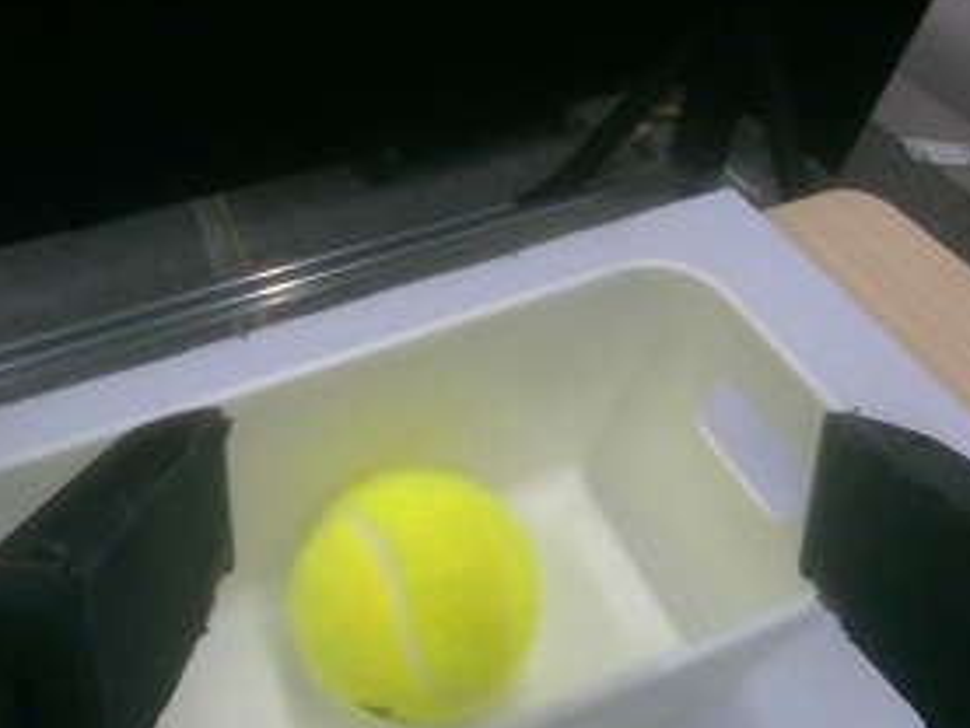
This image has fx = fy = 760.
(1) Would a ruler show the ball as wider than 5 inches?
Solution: Nope.
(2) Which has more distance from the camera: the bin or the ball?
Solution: The bin.
